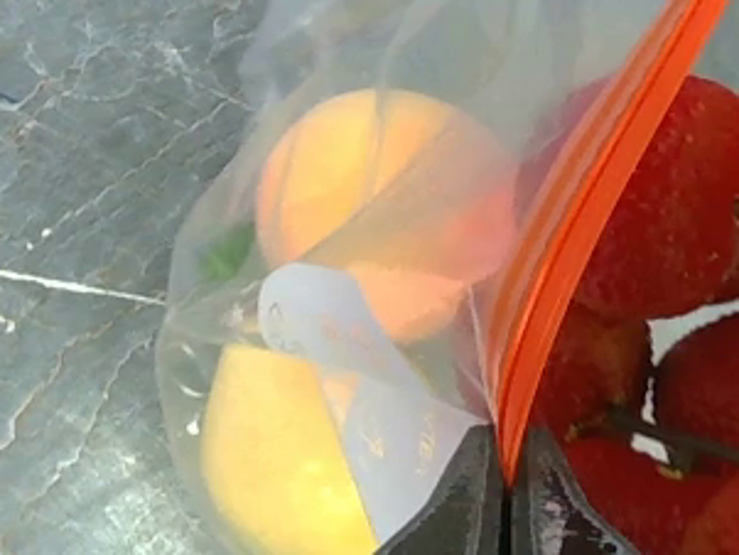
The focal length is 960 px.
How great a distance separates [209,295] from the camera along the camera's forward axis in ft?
1.170

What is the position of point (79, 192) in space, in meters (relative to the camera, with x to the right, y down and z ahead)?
(-0.099, -0.029, 0.355)

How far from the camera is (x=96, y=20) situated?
0.357 m

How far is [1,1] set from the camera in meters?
0.355

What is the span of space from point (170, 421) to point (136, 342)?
0.099 ft

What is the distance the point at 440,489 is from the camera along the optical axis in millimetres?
114

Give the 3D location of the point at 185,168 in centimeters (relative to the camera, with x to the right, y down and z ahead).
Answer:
(-6.4, -3.9, 35.8)

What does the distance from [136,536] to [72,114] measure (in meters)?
0.150

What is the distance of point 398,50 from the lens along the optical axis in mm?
362

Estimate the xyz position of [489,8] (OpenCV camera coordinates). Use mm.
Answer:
(45, -99, 356)

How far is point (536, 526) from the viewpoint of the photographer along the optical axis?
0.322 feet

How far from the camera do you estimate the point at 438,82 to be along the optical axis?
356mm

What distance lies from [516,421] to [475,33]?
250 millimetres

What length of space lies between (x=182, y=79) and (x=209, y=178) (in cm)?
3.6

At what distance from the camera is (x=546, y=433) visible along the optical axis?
13.8cm

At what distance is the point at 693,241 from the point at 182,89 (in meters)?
0.250

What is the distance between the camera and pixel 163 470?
353 mm

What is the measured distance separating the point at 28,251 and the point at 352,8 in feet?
0.471
